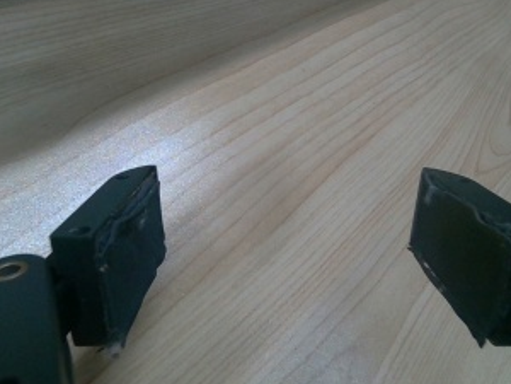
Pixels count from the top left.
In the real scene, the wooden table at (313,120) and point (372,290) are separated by eight centimetres, point to point.
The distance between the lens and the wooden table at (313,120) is eighteen centimetres.
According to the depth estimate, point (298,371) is thirteen centimetres from the camera.
